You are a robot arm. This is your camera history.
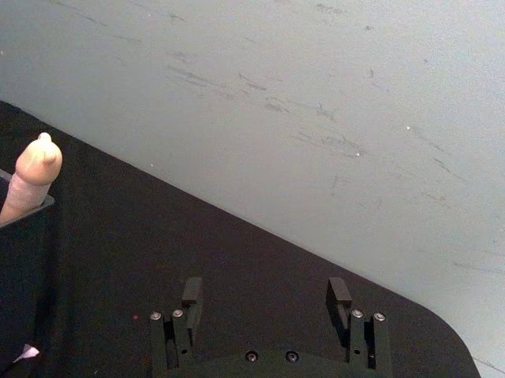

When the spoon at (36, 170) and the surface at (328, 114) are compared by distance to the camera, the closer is the spoon at (36, 170).
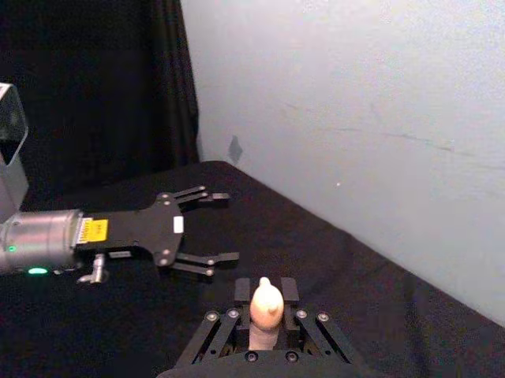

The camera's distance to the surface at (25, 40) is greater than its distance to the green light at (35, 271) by 39.4cm.
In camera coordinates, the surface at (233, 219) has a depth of 56.3cm.
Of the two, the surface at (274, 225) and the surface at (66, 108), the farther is the surface at (66, 108).
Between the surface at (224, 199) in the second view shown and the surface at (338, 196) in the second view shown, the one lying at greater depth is the surface at (338, 196) in the second view shown.
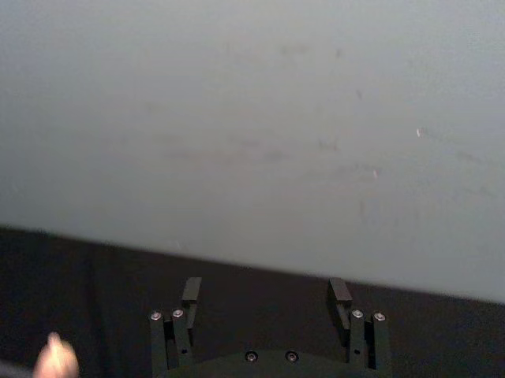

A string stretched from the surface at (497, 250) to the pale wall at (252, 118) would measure 32.8cm.
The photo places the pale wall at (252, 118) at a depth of 36.5cm.
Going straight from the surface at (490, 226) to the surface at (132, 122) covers 45.2cm.
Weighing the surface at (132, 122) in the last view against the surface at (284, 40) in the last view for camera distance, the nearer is the surface at (284, 40) in the last view.
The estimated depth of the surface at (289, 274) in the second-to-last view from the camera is 42.4cm.
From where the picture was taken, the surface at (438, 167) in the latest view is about 33.9cm away.
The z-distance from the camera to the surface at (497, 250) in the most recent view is 36.4cm.
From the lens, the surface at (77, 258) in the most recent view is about 45.4cm away.
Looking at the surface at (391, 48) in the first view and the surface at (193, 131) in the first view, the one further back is the surface at (193, 131) in the first view.
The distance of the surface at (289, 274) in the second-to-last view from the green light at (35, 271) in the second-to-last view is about 29.0cm.
